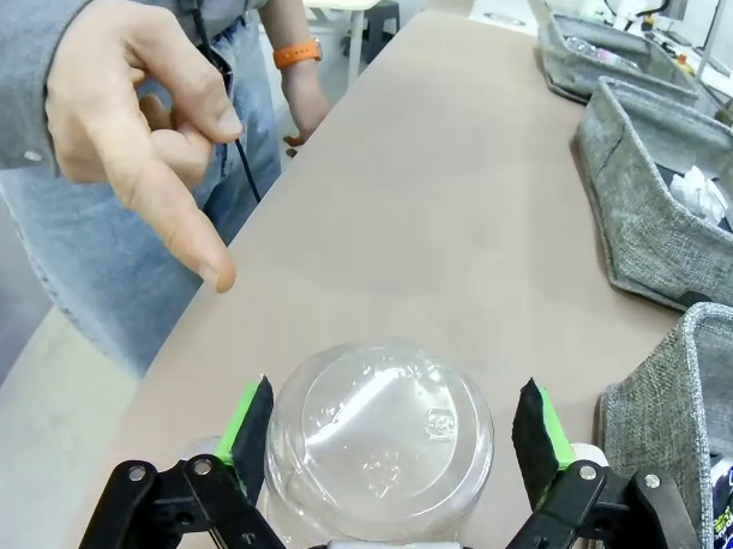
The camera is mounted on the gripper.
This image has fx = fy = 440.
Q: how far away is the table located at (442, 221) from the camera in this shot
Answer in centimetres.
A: 32.2 cm.
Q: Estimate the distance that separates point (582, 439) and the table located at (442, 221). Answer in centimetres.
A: 18.4 cm.
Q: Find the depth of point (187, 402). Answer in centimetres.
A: 21.1 cm.
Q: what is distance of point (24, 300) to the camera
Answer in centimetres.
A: 119.7 cm.
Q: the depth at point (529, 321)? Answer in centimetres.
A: 26.1 cm.
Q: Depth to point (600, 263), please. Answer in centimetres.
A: 30.3 cm.
